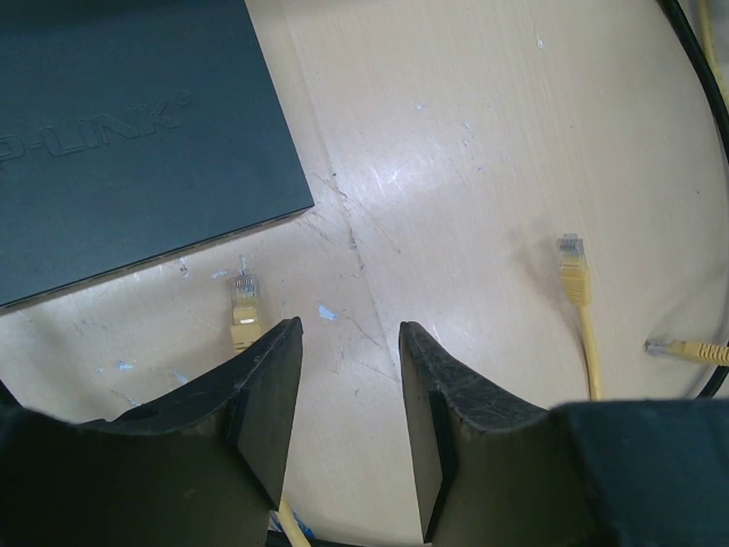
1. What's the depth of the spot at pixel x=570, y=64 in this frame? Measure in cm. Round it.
About 25 centimetres
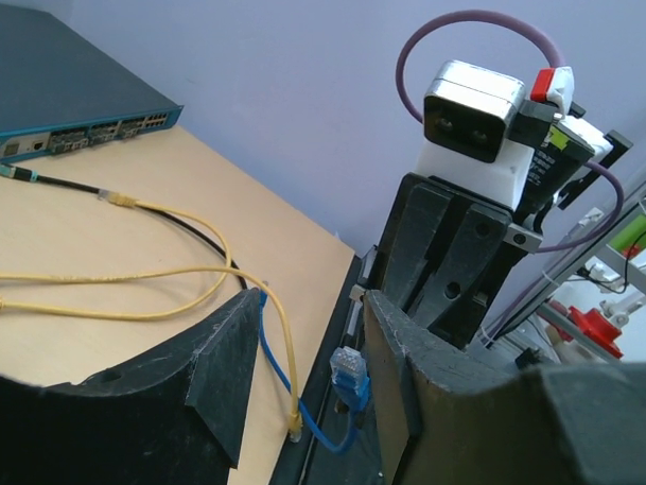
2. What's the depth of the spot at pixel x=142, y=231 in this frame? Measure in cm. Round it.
About 51 centimetres
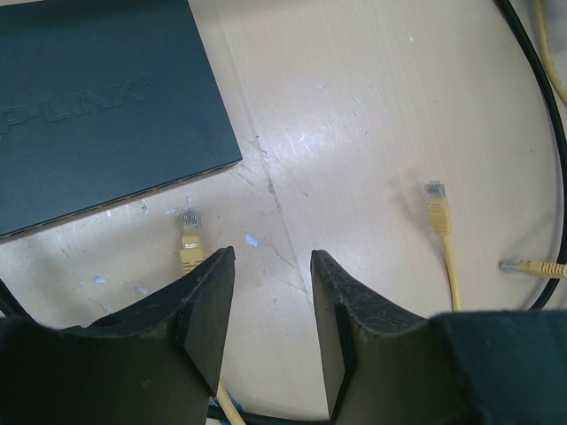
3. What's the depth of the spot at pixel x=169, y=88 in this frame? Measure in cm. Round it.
About 18 centimetres
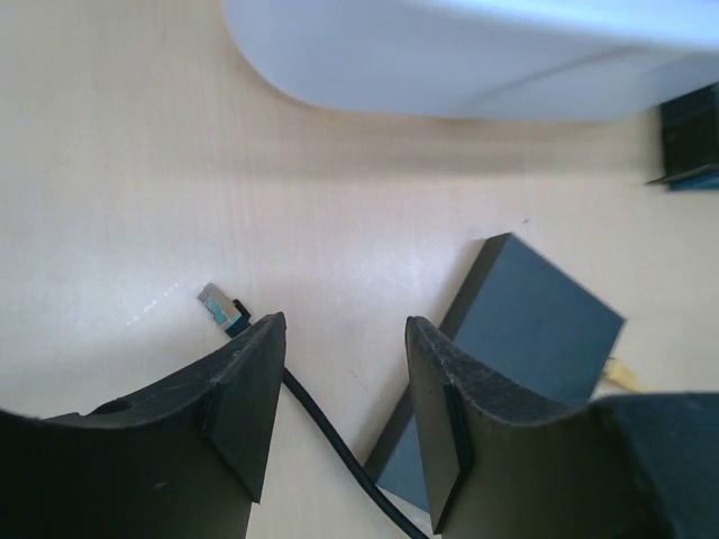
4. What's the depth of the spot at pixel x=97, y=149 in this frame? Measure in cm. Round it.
About 22 centimetres
